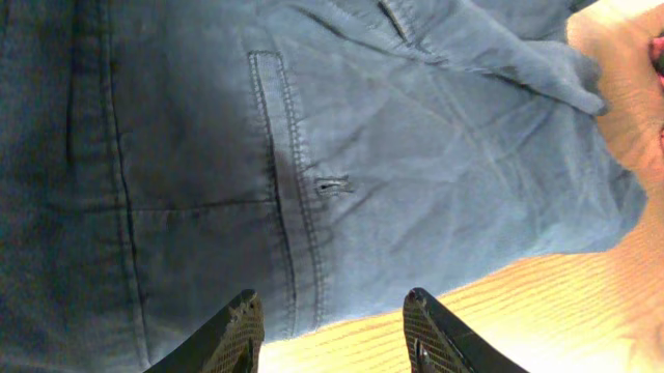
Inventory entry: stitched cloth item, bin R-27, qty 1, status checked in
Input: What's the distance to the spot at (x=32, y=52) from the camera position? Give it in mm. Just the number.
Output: 107
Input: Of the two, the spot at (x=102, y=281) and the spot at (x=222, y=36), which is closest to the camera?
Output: spot at (x=102, y=281)
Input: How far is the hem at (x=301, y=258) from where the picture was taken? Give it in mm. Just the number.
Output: 134
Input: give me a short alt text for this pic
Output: Dark blue stitched fabric on a wooden surface
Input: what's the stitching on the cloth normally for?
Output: Holding fabric pieces together
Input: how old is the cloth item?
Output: Can't tell its age from a photo.
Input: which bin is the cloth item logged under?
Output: R-27
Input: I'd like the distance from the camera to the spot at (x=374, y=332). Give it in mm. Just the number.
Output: 191
